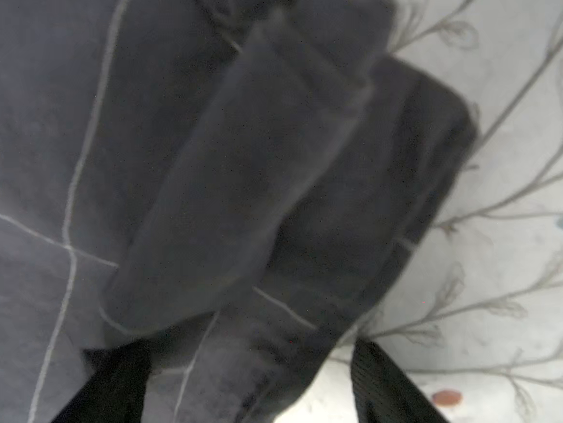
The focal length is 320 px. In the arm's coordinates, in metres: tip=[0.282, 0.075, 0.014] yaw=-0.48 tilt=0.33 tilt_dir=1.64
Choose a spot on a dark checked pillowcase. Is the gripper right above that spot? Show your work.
Dark checked pillowcase: pixel (123, 139)
Spot straight below the gripper: (257, 349)
Error right in the picture ≈ -0.034 m
Error up in the picture ≈ 0.059 m
Picture right, in the arm's axes = (cos(yaw), sin(yaw)) = (cos(-0.48), sin(-0.48)) = (0.887, -0.462)
Picture up, in the arm's axes = (-sin(yaw), cos(yaw)) = (0.462, 0.887)
Move = error right * picture right + error up * picture up = -0.034 * (0.887, -0.462) + 0.059 * (0.462, 0.887) = (-0.003, 0.068) m
Target = tip + move = (0.282, 0.075) + (-0.003, 0.068) = (0.279, 0.143) m
Length of the move = sqrt((-0.003)^2 + 0.068^2) = 0.068 m
Lined up (within 0.02 m)? 0.068 >= 0.02, so no
